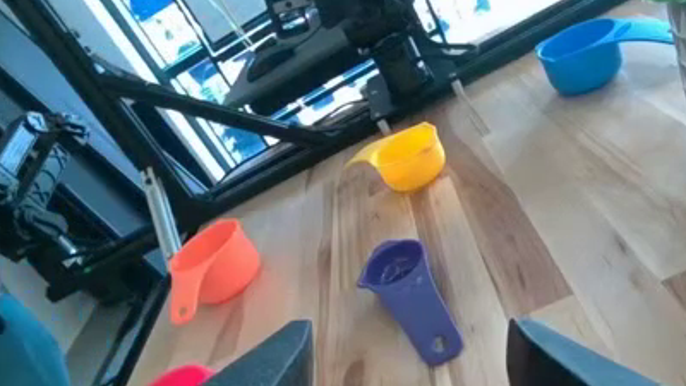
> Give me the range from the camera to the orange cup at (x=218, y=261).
Somewhere near 55.7 cm.
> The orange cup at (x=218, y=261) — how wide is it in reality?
Just about 9.8 cm.
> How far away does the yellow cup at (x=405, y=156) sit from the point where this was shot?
58.7 cm or so.
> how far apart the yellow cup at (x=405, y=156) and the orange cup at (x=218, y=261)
approx 22.1 cm
